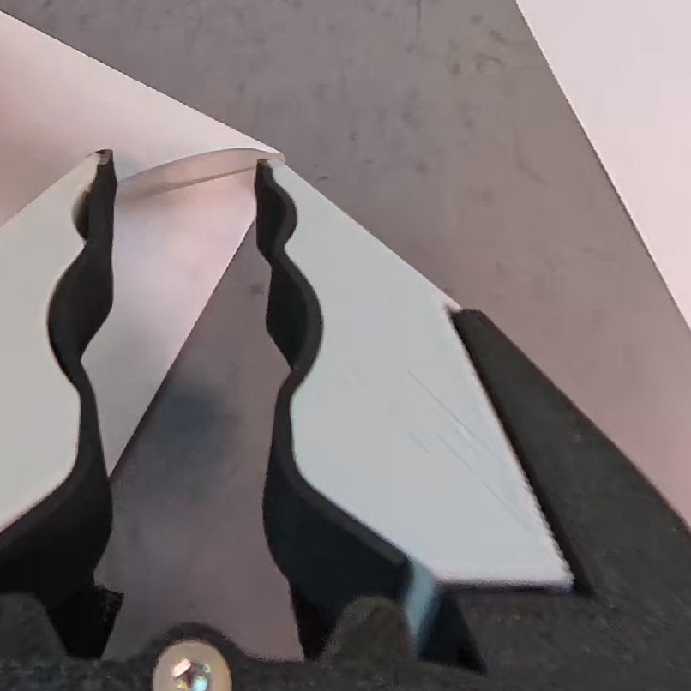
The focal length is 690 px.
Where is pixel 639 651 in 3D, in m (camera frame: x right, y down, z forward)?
(0.023, 0.025, 0.069)

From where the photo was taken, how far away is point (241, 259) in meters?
0.167

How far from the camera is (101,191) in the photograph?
0.116 meters

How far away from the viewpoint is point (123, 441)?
161mm

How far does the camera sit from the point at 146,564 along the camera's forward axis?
0.162 metres

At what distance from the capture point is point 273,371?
168 mm

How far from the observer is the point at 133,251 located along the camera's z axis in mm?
163

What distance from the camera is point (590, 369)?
17.9cm

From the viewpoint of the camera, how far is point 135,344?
163 mm

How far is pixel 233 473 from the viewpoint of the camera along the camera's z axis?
0.166m
